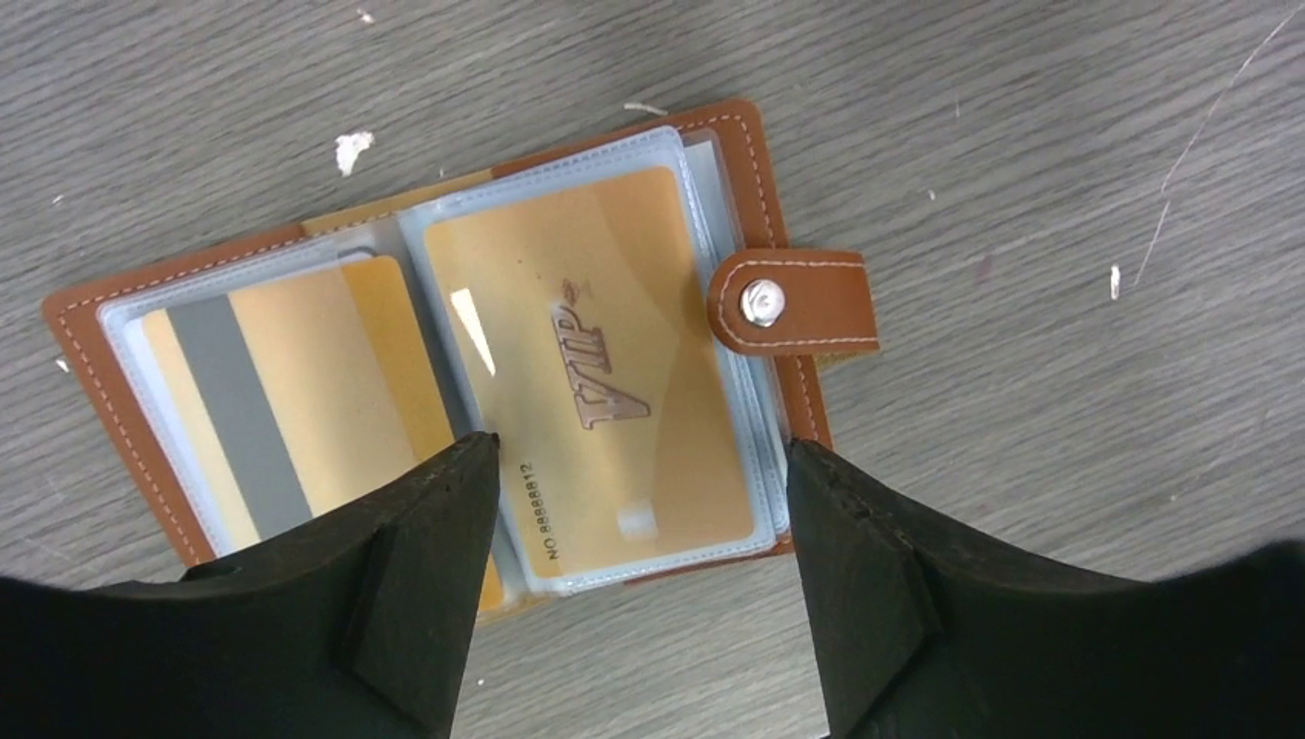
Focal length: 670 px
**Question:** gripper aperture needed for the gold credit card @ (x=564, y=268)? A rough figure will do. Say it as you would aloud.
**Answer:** Fifty-three millimetres

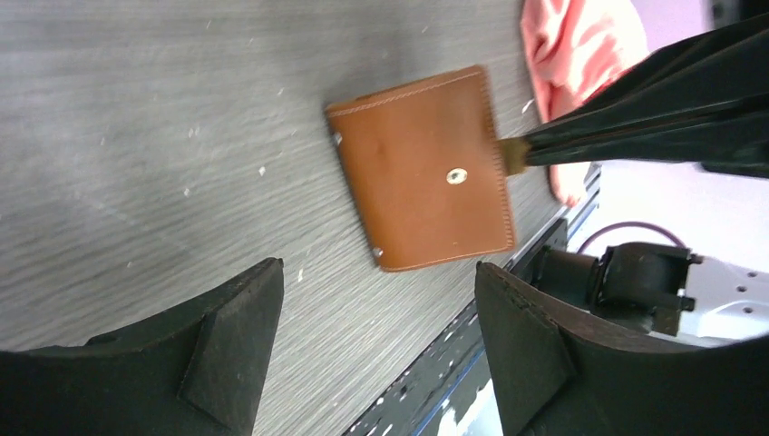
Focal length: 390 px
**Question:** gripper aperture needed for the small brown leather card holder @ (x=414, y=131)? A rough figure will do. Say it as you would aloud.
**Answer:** Seventy-nine millimetres

